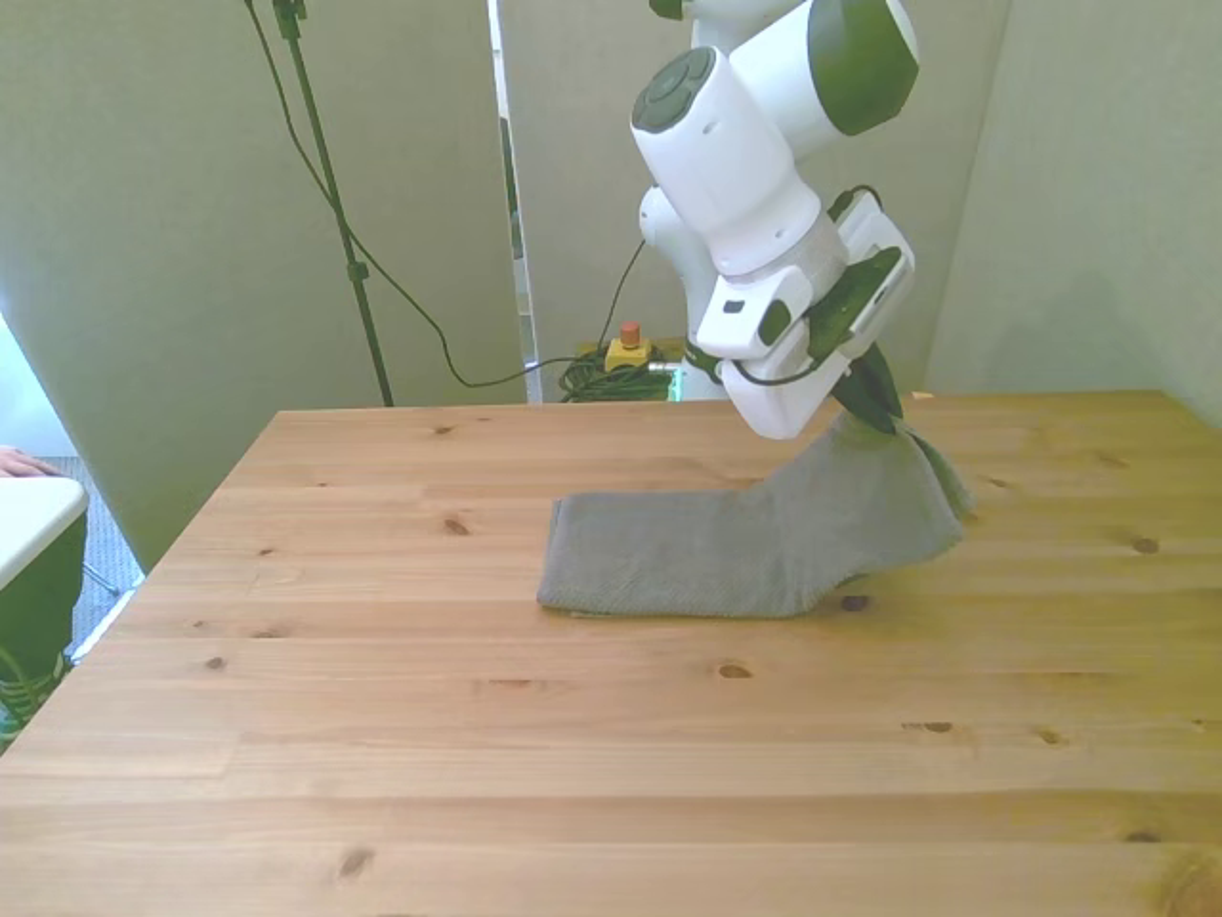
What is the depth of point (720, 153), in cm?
48.2
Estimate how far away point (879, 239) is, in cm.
59.4
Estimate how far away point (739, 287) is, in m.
0.55
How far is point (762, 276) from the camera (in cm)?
53.4
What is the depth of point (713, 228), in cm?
51.8
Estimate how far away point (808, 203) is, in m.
0.52
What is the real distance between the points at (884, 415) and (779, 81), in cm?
28.1
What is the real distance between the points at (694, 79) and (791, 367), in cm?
21.4
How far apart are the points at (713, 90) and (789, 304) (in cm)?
15.0
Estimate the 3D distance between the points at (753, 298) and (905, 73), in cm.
17.6
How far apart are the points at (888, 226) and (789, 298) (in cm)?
13.2
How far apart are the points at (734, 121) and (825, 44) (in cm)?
9.0
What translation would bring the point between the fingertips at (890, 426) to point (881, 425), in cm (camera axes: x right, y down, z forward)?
-1.5, -0.1, -1.8
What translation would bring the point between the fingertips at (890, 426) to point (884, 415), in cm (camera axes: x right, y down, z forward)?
-1.3, -0.9, -2.3
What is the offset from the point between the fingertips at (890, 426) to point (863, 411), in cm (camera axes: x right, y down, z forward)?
-3.2, -1.2, -2.5
